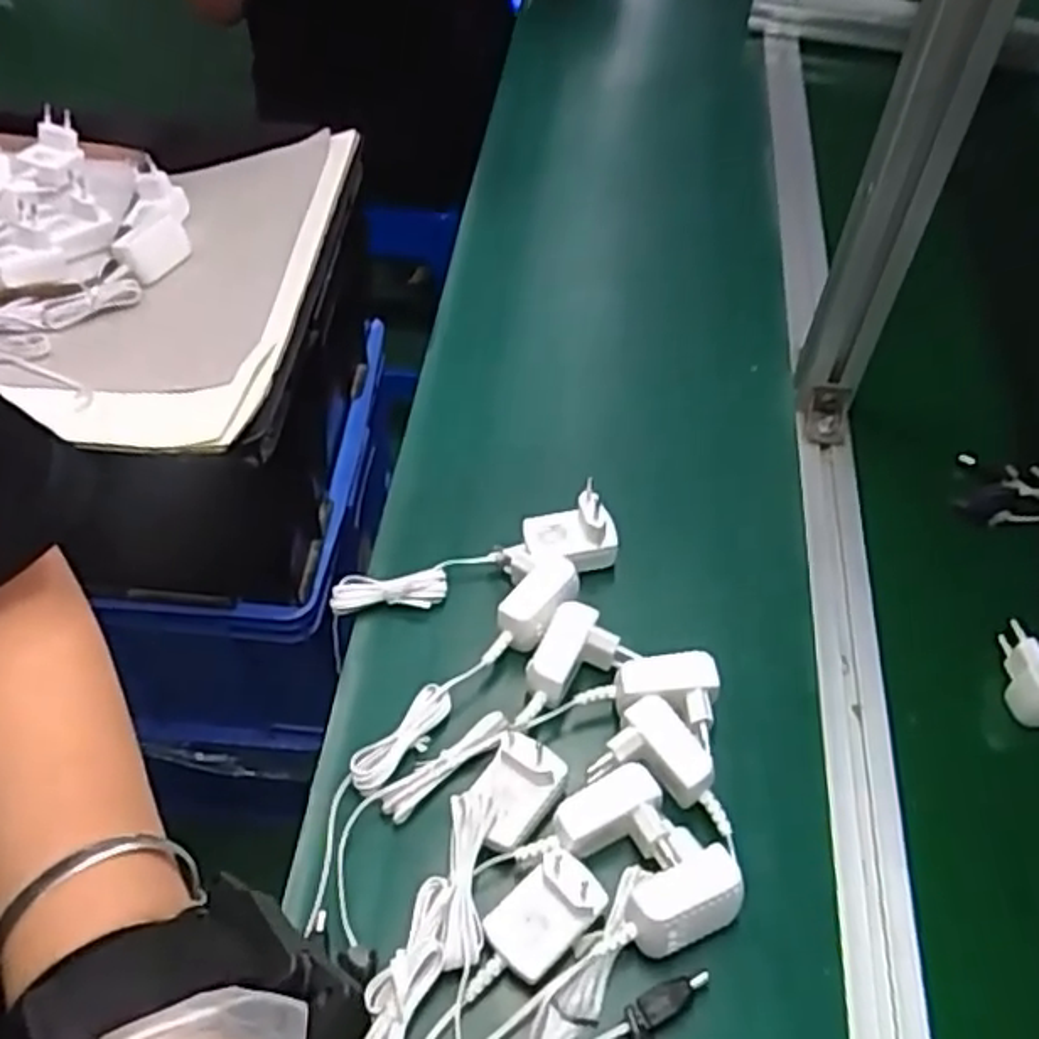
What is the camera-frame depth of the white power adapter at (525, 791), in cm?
51.0
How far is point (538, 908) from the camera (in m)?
0.45
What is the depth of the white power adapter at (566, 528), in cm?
62.3
